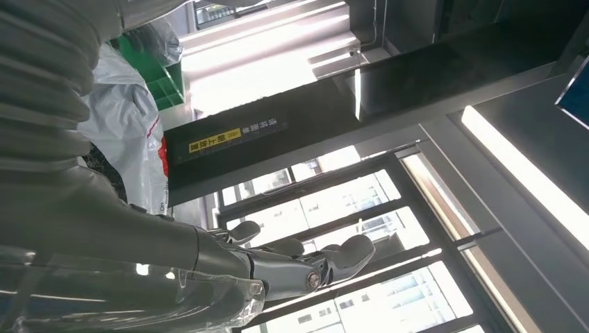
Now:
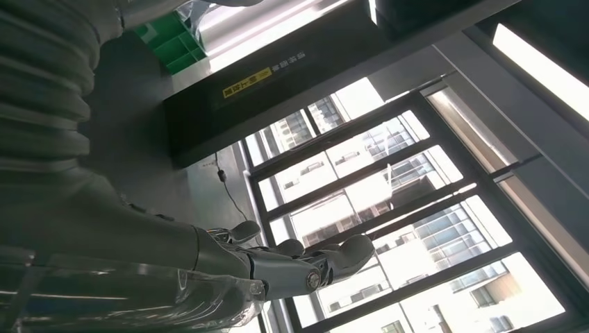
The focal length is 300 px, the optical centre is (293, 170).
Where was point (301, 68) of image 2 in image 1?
[271, 134]
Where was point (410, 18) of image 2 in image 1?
[379, 103]
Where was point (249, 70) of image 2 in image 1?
[219, 128]
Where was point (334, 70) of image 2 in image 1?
[302, 141]
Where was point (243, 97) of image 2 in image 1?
[208, 154]
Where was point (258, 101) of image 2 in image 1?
[223, 161]
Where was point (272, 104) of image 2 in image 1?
[236, 166]
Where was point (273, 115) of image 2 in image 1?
[235, 177]
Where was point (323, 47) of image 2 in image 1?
[295, 117]
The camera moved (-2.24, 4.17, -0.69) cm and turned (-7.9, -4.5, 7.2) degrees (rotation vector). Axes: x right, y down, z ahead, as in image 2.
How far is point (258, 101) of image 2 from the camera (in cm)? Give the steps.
Match in image 1: (223, 161)
Lens distortion: small
With the camera's turn undone = (223, 161) rotated by (7.9, 4.5, -7.2) degrees = (244, 127)
Shift in y = 127 - 101 = 26 px
Pixels from centre = 127 - 170 = -43 px
Depth = (focal length * move down - pixels from centre * move ahead) / shift = (300 * 4.17 - (-43) * (-0.69)) / 26 = (1251 - 29.67) / 26 = 1221.33 / 26 = 47.0 cm
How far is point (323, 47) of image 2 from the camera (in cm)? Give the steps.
Match in image 1: (295, 117)
Lens distortion: small
With the camera's turn undone = (295, 117) rotated by (7.9, 4.5, -7.2) degrees = (309, 72)
Shift in y = 72 - 47 = 25 px
Pixels from centre = 72 - 170 = -98 px
Depth = (focal length * move down - pixels from centre * move ahead) / shift = (300 * 4.17 - (-98) * (-0.69)) / 25 = (1251 - 67.62) / 25 = 1183.38 / 25 = 47.3 cm
